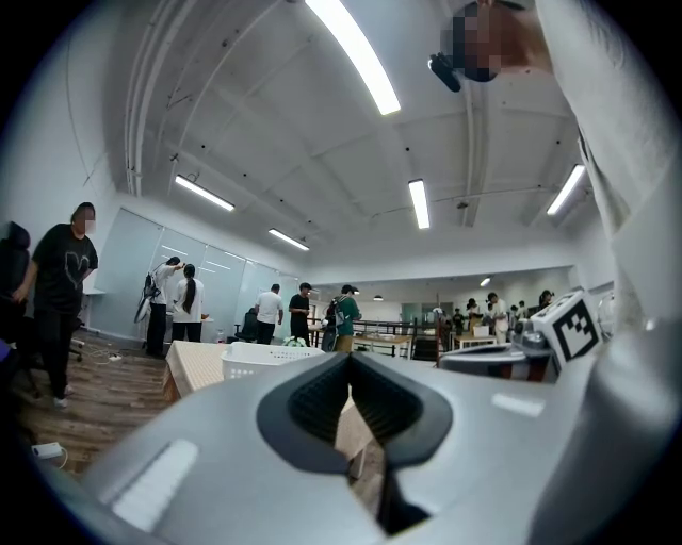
What's the range from the camera to the basket? Answer in a sentence. The basket appears at a camera distance of 0.58 meters.
distance camera the spot at (209,325)
Answer in a sentence. The spot at (209,325) is at a depth of 2.85 meters.
What is the distance between the camera and the spot at (234,298)? Answer in a sentence. The z-distance from the camera to the spot at (234,298) is 3.46 meters.
